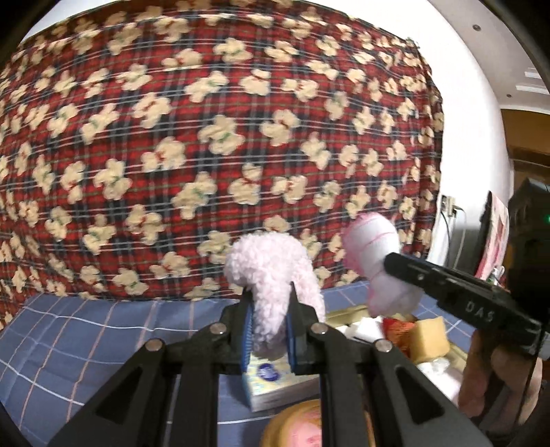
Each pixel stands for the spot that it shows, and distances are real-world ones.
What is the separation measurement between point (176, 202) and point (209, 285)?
7.24 inches

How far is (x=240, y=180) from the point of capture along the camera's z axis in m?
0.364

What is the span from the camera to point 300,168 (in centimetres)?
40.4

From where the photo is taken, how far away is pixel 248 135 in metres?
0.341

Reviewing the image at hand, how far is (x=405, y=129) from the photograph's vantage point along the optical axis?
0.469m

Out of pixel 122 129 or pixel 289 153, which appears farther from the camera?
pixel 289 153

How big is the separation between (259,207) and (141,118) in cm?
27.8

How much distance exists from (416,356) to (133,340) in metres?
0.435

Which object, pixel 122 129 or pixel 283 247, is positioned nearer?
pixel 283 247

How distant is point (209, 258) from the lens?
1.286 ft

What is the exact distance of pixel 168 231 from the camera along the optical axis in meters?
0.346

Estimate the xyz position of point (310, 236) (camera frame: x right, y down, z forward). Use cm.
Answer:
(9.4, 0.3, 46.8)

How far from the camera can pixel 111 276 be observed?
331 millimetres

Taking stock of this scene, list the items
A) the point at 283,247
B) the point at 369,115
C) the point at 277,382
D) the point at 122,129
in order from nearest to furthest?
the point at 283,247
the point at 277,382
the point at 122,129
the point at 369,115

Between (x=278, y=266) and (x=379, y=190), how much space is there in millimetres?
507

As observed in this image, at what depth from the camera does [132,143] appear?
276 millimetres

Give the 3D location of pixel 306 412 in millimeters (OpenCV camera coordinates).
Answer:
(36, 171, 147)
